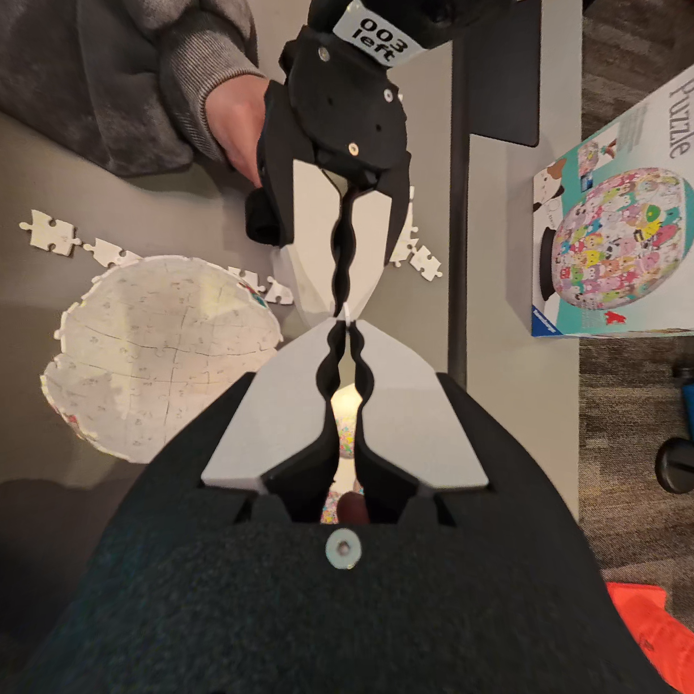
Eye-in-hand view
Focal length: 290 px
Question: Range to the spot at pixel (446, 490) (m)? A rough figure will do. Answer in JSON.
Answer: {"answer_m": 0.06}

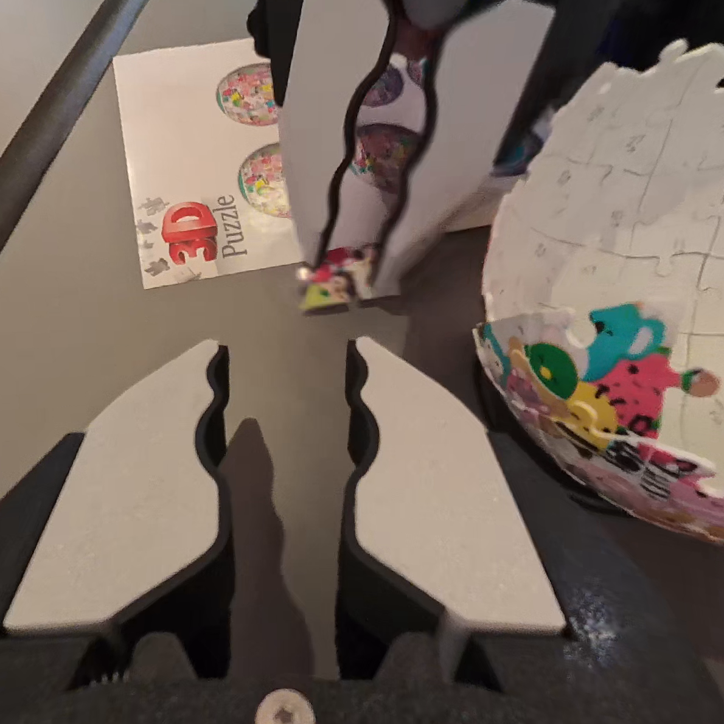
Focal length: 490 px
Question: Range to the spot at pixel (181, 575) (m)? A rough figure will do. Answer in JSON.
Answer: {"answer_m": 0.06}

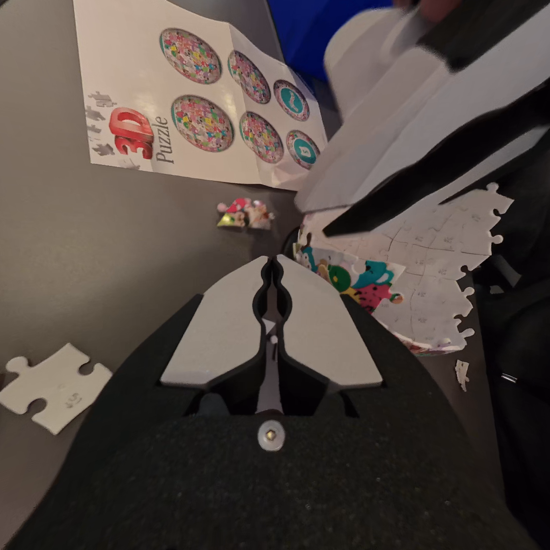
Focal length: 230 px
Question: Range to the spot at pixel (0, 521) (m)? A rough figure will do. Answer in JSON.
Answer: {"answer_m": 0.08}

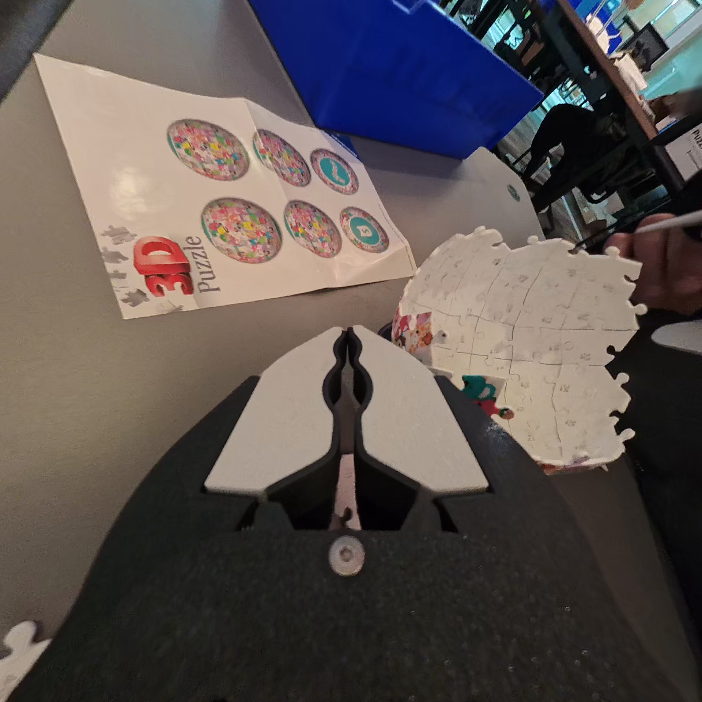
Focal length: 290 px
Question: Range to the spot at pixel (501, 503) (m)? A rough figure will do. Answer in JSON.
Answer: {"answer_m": 0.06}

